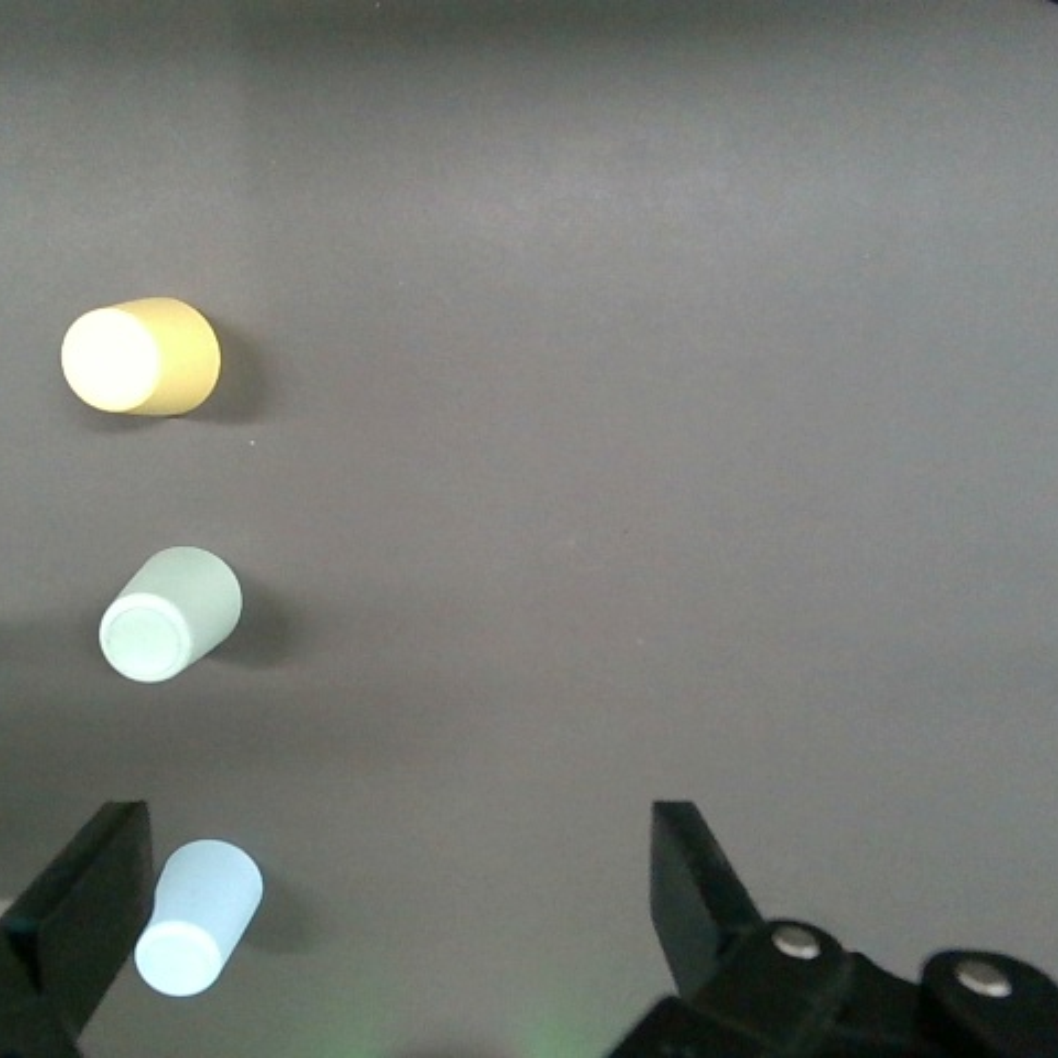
Would you mind estimating how wide the yellow cup at [137, 358] is (mm)?

67 millimetres.

Estimate depth: the yellow cup at [137, 358]. Answer in mm.

473 millimetres.

